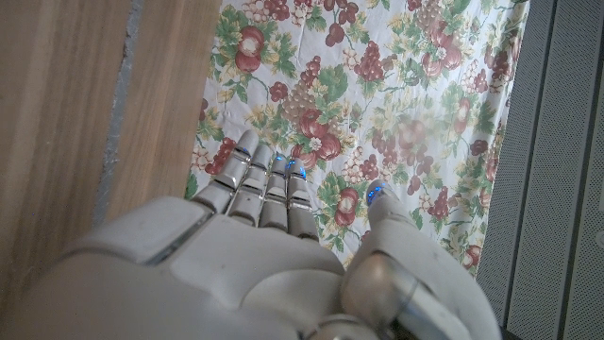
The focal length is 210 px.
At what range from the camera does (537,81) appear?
1.10m

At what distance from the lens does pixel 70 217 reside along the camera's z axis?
17.5 cm

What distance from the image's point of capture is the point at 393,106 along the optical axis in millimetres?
558

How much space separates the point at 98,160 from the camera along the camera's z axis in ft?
0.64

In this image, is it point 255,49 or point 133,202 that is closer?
point 133,202

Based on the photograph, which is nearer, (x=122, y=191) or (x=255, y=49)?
(x=122, y=191)

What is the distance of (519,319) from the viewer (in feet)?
3.41

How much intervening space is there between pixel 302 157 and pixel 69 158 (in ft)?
1.30

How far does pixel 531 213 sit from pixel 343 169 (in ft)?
3.79

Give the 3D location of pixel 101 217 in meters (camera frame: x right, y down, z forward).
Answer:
(-0.204, 0.037, 0.211)

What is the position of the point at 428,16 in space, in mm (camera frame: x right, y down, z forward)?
(327, -394, 560)

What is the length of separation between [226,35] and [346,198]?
450 mm

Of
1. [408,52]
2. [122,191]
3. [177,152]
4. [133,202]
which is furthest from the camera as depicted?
[408,52]

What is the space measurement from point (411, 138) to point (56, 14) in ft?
2.06

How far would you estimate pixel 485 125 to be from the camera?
2.029 ft

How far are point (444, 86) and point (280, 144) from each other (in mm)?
482

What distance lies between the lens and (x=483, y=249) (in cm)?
120.8

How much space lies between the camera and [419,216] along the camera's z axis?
603 mm

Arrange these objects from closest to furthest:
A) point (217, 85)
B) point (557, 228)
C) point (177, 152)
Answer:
point (177, 152) < point (217, 85) < point (557, 228)

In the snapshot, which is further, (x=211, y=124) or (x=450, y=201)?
(x=450, y=201)

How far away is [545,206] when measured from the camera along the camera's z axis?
1008 millimetres

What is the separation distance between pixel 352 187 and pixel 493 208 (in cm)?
114.2

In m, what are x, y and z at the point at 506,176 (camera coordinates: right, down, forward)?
(1.099, -0.007, 1.155)
